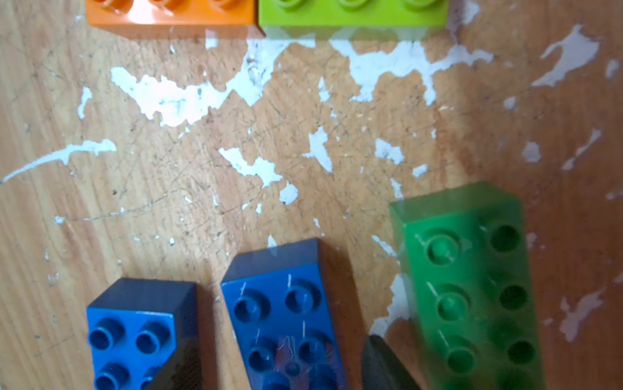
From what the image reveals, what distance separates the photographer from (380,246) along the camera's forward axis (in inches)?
4.54

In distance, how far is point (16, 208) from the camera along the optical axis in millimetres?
115

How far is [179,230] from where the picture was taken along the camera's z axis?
4.54 inches

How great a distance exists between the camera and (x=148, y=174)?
0.111m

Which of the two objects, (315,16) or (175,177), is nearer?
(315,16)

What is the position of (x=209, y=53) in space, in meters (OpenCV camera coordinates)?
(-0.034, -0.044, 0.101)

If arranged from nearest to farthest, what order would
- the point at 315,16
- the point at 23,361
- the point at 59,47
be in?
the point at 315,16, the point at 59,47, the point at 23,361

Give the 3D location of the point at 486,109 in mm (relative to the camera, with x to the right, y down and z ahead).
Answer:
(54, -25, 104)

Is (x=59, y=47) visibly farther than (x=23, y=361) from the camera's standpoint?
No

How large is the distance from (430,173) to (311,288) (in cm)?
5.3

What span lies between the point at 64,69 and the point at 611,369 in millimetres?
215

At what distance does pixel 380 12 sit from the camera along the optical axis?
3.15 inches

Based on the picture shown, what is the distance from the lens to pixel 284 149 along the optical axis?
108mm

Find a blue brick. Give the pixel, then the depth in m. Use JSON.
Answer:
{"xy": [279, 304], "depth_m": 0.100}

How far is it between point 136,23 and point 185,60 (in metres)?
0.021

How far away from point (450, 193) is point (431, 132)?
0.063ft

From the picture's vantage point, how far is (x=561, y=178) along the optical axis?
0.109 meters

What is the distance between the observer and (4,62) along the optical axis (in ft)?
0.335
